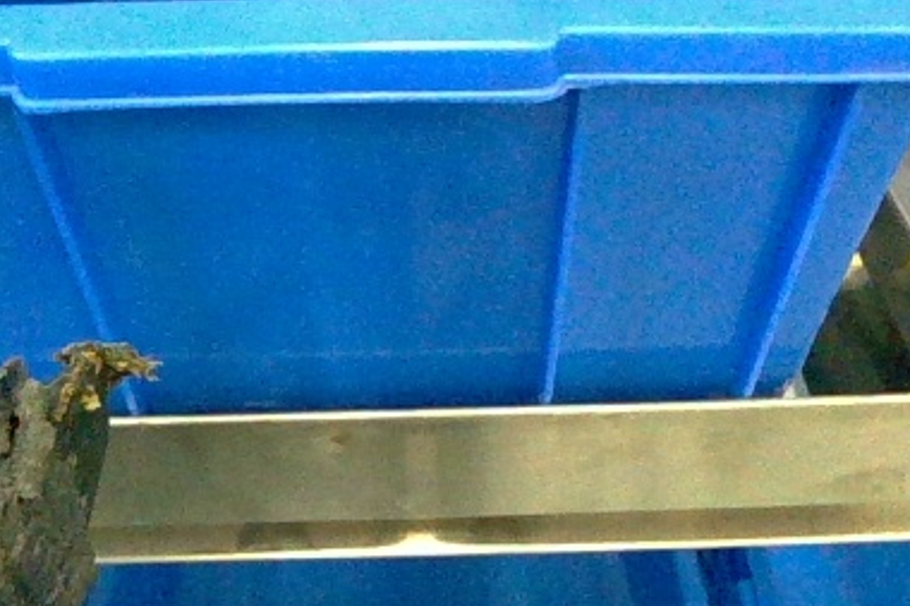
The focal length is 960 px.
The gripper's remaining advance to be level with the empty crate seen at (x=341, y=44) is 11.5 cm.
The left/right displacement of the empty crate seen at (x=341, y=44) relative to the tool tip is 2.9 cm left.
